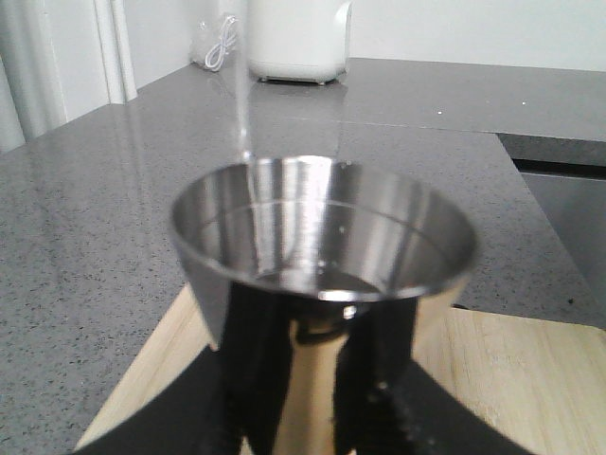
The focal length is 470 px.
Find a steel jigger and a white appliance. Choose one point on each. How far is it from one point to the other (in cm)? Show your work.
Steel jigger: at (322, 237), depth ≈ 9.3 cm
White appliance: at (298, 38), depth ≈ 89.9 cm
Difference in the image plane ≈ 33.2 cm
Depth difference = 89.9 - 9.3 = 80.6 cm
Total distance = √(difference in the image plane² + depth difference²) = √(33.2² + 80.6²) = 87.2 cm
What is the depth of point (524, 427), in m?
0.233
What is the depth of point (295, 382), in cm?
5.8
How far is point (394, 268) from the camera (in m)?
0.088
